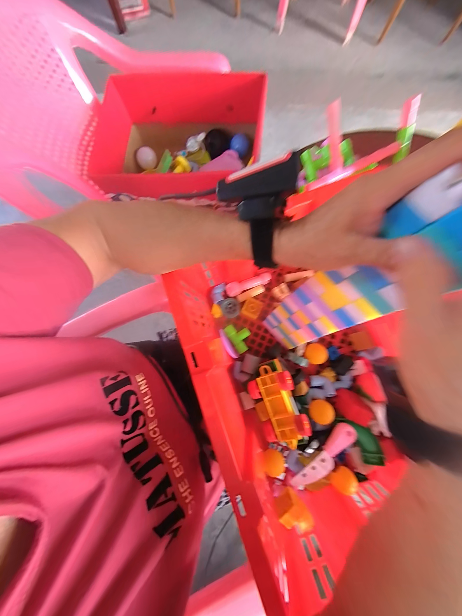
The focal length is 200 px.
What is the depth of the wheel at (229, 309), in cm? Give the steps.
Opposite edges: (219, 306), (240, 306)
Actual span ≈ 4.1 cm
Apparent span = 240 − 219 = 21 px
Distance from the camera = focal length × actual span / apparent span = 200 × 4.1 / 21 = 39.0 cm
